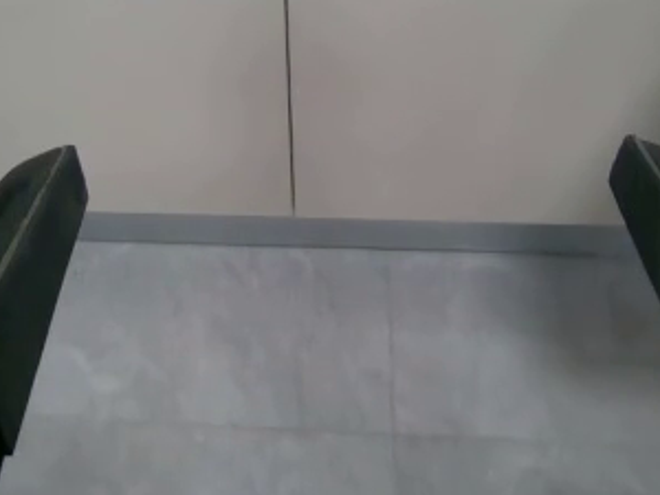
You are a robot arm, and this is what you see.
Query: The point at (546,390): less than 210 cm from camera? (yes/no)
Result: Yes
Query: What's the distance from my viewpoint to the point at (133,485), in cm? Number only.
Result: 78.1
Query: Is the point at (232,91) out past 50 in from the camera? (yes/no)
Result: No
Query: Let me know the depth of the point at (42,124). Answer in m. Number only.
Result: 0.795
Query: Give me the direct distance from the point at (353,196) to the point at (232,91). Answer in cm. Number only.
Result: 21.0
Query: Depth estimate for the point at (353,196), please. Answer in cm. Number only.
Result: 88.3
